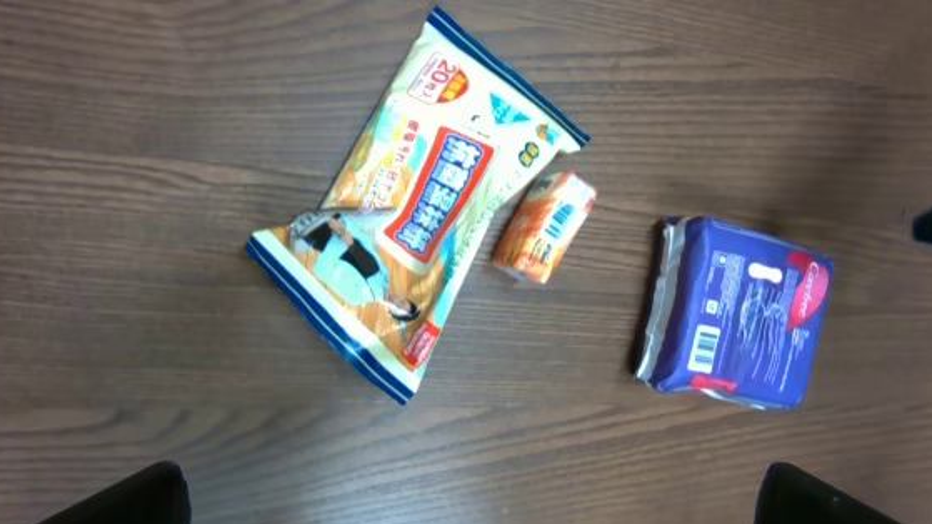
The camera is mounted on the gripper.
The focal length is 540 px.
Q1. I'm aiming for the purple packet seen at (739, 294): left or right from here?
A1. Right

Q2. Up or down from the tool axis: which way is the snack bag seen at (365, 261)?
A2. Down

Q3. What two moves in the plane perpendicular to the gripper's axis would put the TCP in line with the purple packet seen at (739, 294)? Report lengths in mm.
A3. Right: 199mm, then down: 93mm

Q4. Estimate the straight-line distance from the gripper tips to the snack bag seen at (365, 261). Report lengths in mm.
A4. 252mm

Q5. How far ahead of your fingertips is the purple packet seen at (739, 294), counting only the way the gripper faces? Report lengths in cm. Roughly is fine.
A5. 28cm

